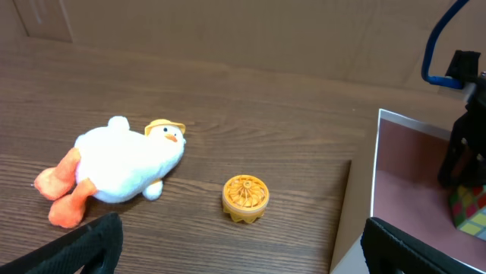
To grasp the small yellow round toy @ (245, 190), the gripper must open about 2.0 in.
